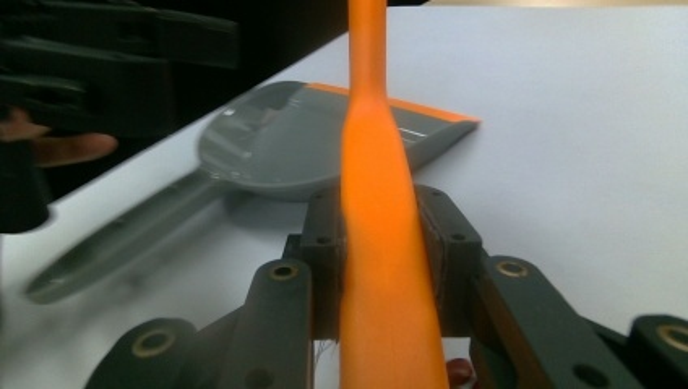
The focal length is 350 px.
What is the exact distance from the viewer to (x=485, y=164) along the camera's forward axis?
0.204m

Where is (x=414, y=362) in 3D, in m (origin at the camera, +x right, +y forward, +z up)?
(0.013, 0.065, -0.031)

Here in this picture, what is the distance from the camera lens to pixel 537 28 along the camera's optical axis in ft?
1.033

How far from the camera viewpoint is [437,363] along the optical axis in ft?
0.216

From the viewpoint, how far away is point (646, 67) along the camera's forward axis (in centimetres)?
23.1

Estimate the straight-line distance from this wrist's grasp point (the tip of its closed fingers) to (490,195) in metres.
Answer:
0.101

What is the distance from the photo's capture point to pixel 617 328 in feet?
0.407

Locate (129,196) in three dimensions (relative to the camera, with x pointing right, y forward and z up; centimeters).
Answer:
(-17.6, 28.8, -0.3)

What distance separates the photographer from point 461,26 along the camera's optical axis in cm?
36.3

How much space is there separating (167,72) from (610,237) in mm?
181

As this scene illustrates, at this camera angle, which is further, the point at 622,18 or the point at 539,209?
the point at 622,18

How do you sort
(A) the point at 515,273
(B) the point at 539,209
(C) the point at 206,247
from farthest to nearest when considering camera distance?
(C) the point at 206,247
(B) the point at 539,209
(A) the point at 515,273

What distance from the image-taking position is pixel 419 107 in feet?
0.850

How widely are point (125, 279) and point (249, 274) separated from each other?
8.6 cm

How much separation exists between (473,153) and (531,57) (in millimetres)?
129

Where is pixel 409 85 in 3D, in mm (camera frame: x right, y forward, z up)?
(57, 301, 93)

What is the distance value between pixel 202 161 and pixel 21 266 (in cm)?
16.6

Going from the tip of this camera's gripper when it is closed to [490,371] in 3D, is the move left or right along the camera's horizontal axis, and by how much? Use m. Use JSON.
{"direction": "right", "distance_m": 0.017}

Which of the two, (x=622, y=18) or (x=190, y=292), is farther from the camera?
(x=622, y=18)

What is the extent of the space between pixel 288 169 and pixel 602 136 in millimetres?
193

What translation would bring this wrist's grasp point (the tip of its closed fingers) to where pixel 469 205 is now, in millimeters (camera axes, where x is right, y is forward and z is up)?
(57, 72, 1)

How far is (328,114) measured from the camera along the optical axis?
290 millimetres

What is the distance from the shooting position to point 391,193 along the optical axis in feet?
0.295

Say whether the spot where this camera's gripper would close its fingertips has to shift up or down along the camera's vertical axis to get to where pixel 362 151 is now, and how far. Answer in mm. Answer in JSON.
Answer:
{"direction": "up", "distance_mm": 18}

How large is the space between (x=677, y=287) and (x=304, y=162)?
0.663 feet

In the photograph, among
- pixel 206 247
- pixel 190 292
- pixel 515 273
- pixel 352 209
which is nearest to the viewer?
pixel 515 273

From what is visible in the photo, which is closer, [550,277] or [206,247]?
[550,277]
